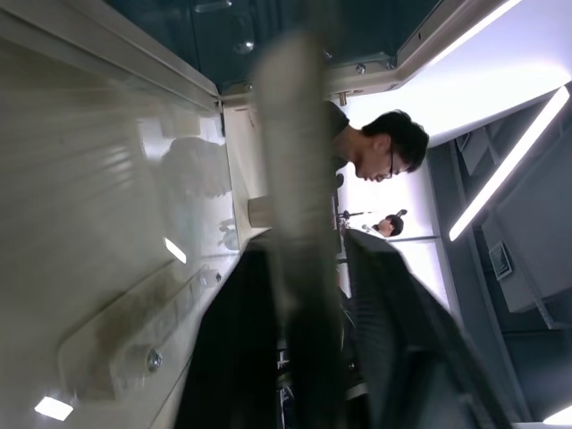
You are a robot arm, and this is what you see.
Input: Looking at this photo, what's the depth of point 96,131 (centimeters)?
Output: 15 cm.
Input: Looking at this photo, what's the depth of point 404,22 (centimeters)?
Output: 29 cm.
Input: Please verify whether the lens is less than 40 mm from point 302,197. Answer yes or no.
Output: No.
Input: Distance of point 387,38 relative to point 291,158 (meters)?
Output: 0.29 m.
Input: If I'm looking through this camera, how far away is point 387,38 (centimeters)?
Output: 30 cm.
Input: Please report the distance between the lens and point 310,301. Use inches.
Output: 3 in.
